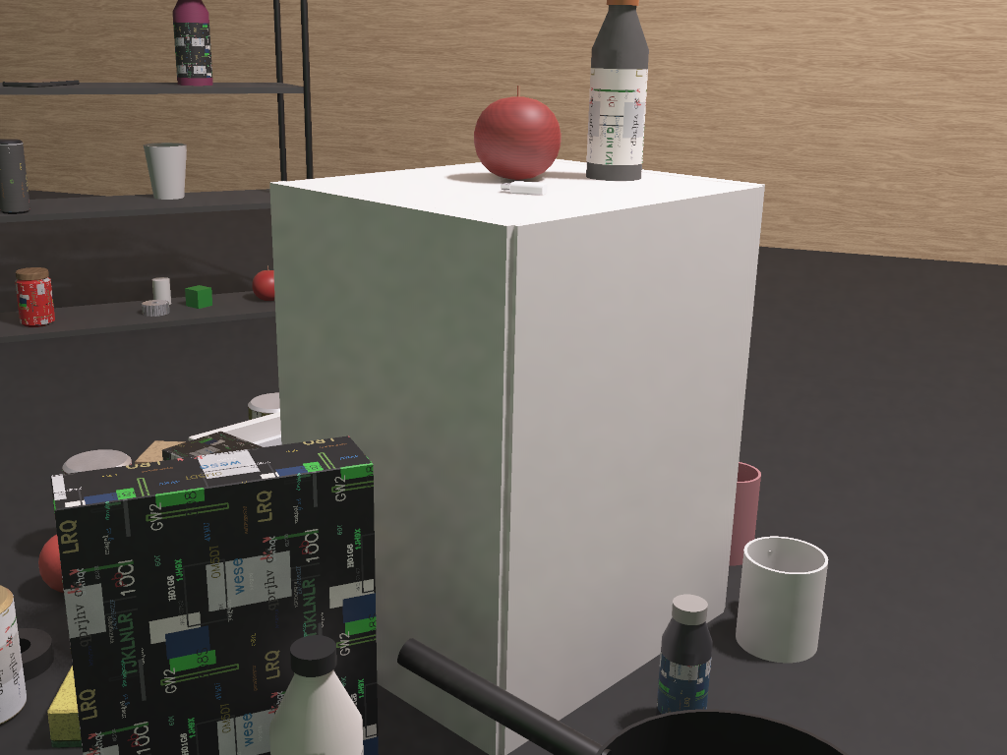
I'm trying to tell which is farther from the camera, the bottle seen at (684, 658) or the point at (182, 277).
the point at (182, 277)

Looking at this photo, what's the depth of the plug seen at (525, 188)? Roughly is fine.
about 92 cm

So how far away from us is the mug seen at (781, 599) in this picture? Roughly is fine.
about 104 cm

